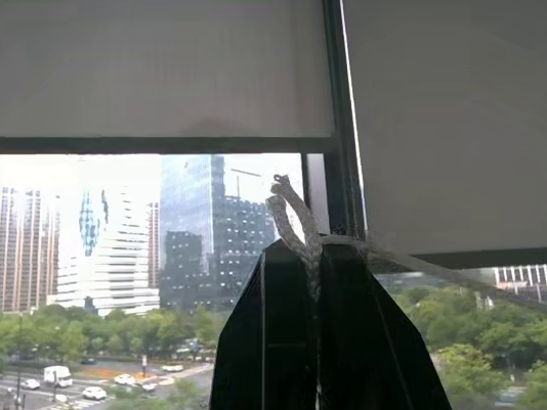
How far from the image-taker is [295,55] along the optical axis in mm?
839

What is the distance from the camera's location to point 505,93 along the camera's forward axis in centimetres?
83.8

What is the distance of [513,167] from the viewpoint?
82.0 centimetres

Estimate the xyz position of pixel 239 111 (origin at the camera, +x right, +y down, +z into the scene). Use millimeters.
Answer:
(-69, -188, 817)

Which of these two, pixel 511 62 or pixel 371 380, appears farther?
pixel 511 62

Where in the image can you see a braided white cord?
[290,221]

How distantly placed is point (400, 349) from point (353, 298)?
1.1 centimetres

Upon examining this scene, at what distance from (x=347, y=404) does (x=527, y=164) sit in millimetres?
918

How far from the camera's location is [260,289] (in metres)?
0.074

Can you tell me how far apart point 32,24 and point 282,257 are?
955mm

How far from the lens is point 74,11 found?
0.811 meters

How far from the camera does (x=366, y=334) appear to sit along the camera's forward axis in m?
0.065

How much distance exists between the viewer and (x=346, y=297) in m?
0.070

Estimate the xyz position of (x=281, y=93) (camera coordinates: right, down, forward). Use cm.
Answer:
(1.5, -22.7, 82.7)

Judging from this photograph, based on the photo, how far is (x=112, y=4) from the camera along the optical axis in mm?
812

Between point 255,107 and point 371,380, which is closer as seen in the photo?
point 371,380

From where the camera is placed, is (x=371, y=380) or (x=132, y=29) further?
(x=132, y=29)

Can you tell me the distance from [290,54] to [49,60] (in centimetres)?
48.6
